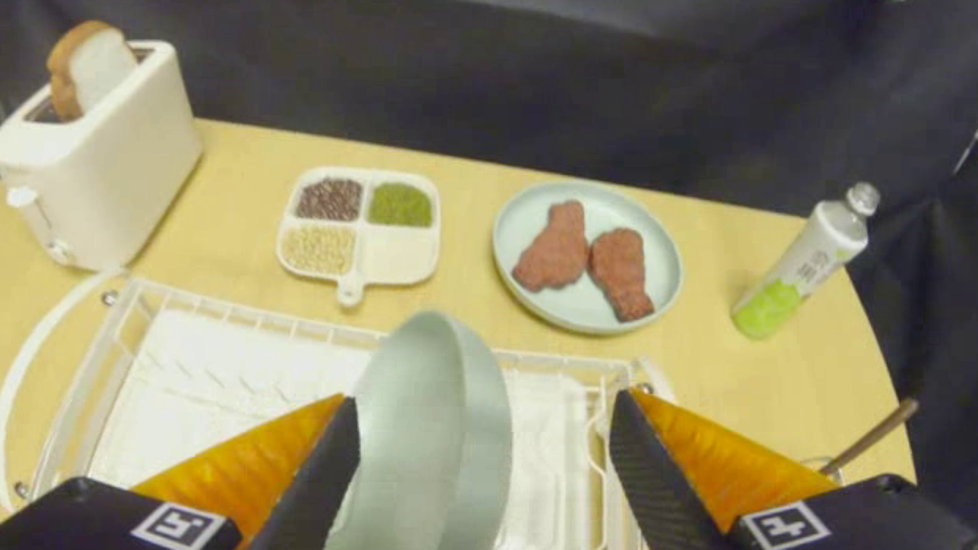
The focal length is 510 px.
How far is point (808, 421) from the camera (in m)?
0.40
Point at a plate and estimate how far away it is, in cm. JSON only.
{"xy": [574, 308], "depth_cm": 46.1}
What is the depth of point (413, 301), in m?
0.45
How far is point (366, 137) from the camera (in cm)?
71.6
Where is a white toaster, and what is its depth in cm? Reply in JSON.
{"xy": [90, 170], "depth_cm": 31.6}
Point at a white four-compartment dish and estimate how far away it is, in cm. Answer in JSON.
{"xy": [391, 260], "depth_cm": 46.5}
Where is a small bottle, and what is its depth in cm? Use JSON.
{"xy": [826, 245], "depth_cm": 37.0}
